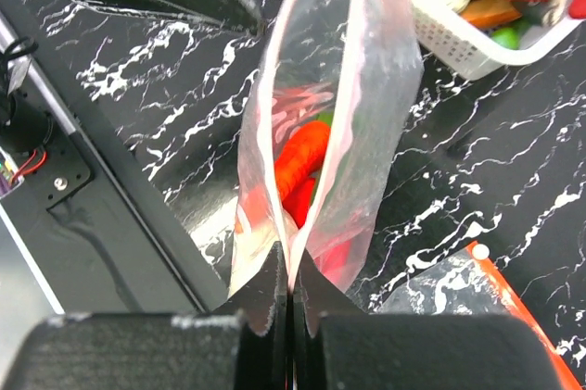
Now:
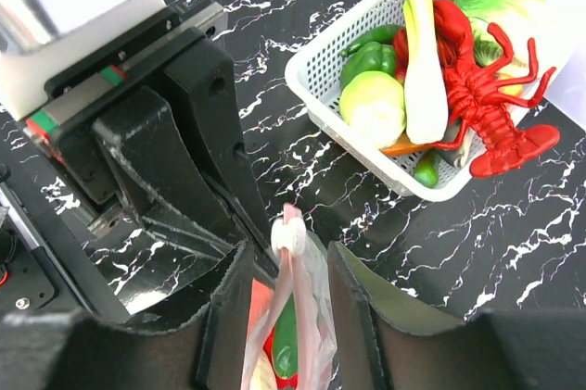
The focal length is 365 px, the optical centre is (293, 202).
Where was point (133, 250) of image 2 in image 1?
[167, 136]
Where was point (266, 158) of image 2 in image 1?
[310, 40]
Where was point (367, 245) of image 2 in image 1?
[424, 136]
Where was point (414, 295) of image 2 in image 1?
[478, 191]
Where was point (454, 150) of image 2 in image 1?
[546, 2]
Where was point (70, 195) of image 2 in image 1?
[105, 81]
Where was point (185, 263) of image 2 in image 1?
[221, 150]
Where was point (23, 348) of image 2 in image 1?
on the gripper
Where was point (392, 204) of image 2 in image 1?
[457, 90]
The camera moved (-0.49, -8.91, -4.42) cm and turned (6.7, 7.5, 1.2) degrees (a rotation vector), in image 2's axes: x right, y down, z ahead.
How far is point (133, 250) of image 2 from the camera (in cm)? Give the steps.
Same point in image 1: (167, 136)
Lens distortion: small
With the camera's turn undone = (167, 136) rotated by (-6.7, -7.5, -1.2) degrees = (112, 180)
Shift in y = 180 - 250 = -70 px
Pixels from centre = 180 - 202 = -22 px
Depth = (focal length * move down - pixels from centre * move ahead) / shift = (365 * (-8.91) - (-22) * (-4.42)) / (-70) = (-3252.15 - 97.24) / (-70) = -3349.39 / (-70) = 47.8 cm
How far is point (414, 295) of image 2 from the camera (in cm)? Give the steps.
Same point in image 1: (478, 191)
Lens distortion: small
With the camera's turn undone = (478, 191) rotated by (-6.7, -7.5, -1.2) degrees = (422, 230)
Shift in y = 230 - 295 = -65 px
Pixels from centre = 230 - 202 = 28 px
Depth = (focal length * move down - pixels from centre * move ahead) / shift = (365 * (-8.91) - 28 * (-4.42)) / (-65) = (-3252.15 - (-123.76)) / (-65) = -3128.39 / (-65) = 48.1 cm
